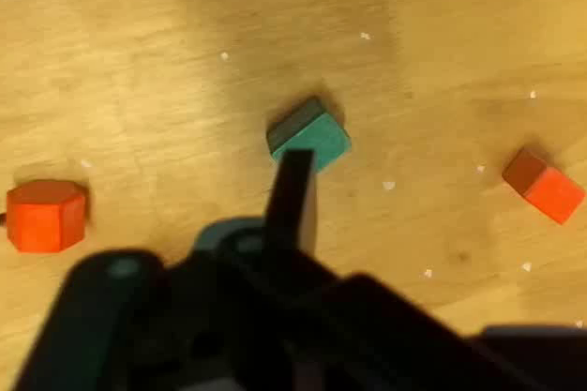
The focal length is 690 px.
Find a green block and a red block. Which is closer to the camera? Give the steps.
Green block: pixel (308, 129), depth ≈ 38.8 cm
Red block: pixel (537, 181), depth ≈ 43.0 cm
Compare the depths: 38.8 < 43.0
Closer to the camera: green block
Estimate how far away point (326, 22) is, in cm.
40.3
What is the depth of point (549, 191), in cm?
43.1
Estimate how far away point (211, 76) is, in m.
0.398
